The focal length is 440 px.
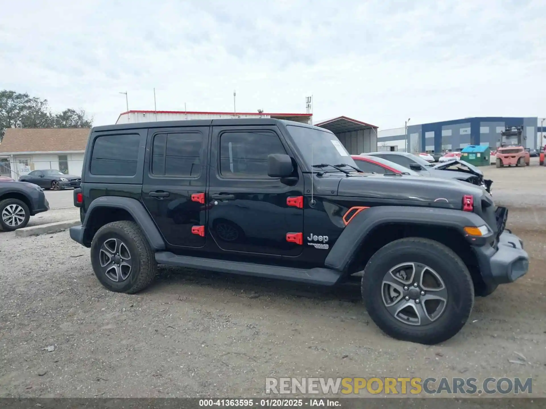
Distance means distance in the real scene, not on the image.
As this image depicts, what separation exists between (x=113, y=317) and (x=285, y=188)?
215 cm

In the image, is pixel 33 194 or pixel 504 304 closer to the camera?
pixel 504 304

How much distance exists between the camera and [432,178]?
164 inches

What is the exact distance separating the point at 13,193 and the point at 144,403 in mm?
8875

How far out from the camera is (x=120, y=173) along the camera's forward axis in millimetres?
5207

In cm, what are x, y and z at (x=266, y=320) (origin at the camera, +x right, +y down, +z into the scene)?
(-7, 112, 426)

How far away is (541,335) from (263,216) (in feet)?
8.69

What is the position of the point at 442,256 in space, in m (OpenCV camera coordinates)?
(1.36, 0.42, 3.54)

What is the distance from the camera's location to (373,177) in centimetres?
413

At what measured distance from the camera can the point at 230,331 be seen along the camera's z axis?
13.2ft

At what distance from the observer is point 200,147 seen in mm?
4754

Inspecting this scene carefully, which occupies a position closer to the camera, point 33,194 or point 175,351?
point 175,351

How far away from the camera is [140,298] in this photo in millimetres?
4930

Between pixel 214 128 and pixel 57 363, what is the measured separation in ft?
8.62

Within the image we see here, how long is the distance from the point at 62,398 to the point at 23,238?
6.68 m

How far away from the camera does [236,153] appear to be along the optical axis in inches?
181

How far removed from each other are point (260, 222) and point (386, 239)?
1213 millimetres

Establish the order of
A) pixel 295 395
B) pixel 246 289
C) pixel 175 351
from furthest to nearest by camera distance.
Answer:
1. pixel 246 289
2. pixel 175 351
3. pixel 295 395

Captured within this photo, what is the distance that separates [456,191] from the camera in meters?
3.67

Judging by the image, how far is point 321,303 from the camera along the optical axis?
4.69m

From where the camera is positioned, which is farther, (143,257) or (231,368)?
(143,257)

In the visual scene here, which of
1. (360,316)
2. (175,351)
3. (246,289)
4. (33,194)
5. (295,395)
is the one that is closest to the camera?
(295,395)

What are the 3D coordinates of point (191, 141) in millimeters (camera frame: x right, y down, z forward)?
(-888, -689, 4824)
